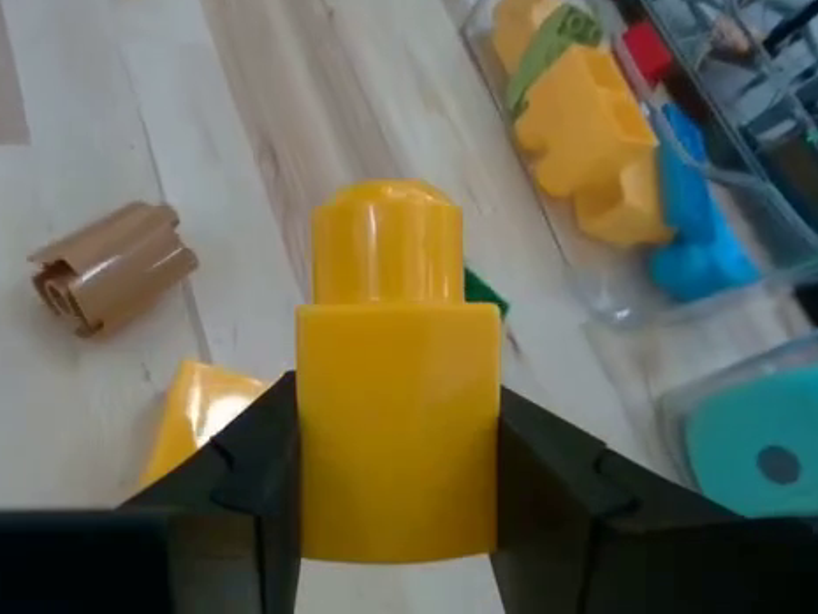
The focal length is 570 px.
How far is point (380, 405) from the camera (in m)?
0.085
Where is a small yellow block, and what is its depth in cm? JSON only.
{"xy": [620, 217], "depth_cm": 31.7}
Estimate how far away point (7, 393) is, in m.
0.173
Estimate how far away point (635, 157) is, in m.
0.296
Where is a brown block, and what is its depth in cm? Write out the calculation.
Location: (122, 259)
Edge pixels: (48, 304), (178, 238)
Apparent size = √((178 − 48)² + (304 − 238)²) = 146 px
Physical size ≈ 4.6 cm
Depth = focal length × physical size / apparent size = 570 × 4.6 / 146 = 18.0 cm
